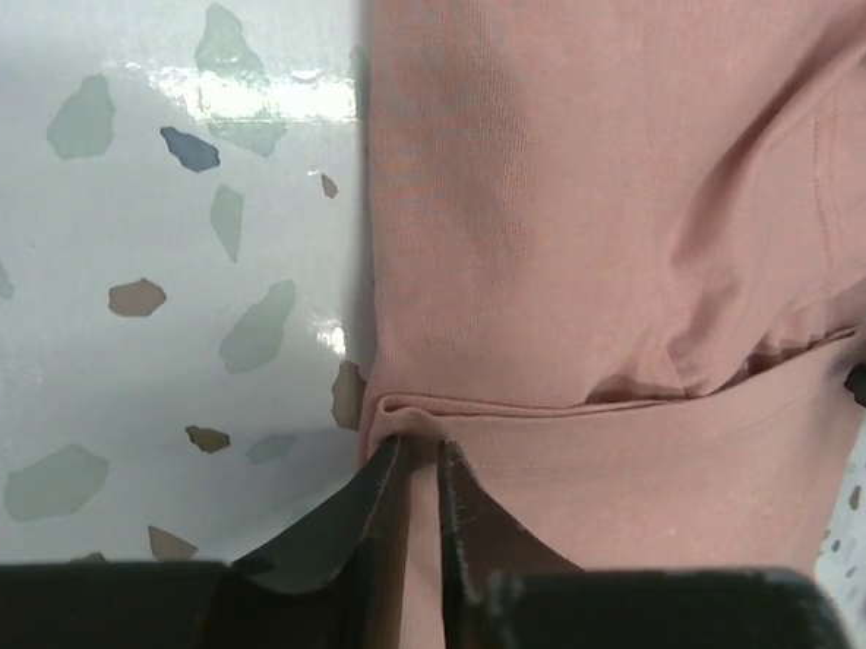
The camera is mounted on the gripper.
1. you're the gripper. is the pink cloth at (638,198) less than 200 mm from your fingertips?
Yep.
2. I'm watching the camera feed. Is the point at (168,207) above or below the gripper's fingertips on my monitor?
Above.
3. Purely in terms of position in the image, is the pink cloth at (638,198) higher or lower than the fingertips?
Higher.
